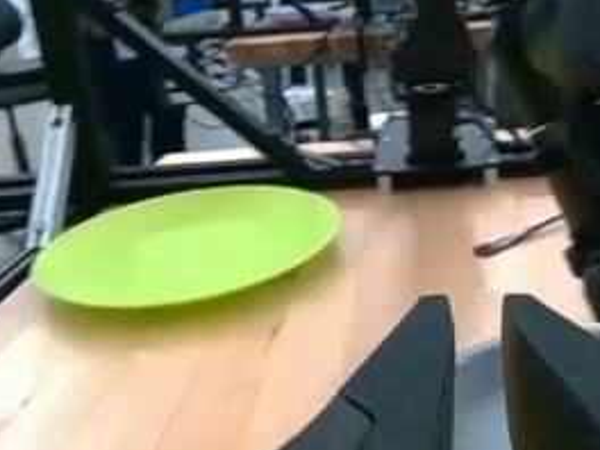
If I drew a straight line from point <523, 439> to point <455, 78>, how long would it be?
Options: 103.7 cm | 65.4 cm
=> 65.4 cm
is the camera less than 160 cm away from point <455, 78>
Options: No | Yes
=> Yes
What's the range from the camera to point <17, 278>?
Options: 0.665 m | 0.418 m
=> 0.665 m
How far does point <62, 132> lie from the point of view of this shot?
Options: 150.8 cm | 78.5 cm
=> 78.5 cm
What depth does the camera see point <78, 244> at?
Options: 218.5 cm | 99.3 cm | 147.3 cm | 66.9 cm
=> 66.9 cm
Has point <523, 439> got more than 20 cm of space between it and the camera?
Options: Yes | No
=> No
